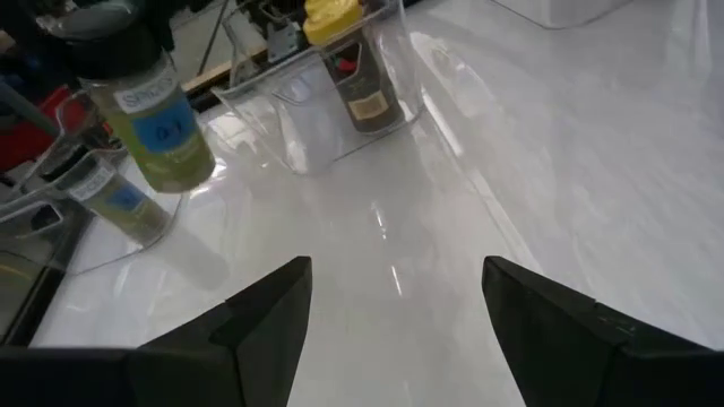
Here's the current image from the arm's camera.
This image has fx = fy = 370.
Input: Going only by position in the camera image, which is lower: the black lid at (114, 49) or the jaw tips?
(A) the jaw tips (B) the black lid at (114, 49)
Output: (A)
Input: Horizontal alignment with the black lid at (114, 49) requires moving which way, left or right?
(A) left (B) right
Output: (A)
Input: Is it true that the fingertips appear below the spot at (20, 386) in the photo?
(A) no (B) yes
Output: (A)
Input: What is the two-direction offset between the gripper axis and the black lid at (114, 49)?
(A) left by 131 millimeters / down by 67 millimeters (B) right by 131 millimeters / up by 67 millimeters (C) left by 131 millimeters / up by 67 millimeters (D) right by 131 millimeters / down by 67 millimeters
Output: (C)
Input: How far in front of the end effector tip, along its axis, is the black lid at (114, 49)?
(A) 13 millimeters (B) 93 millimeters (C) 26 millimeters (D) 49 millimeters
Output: (B)
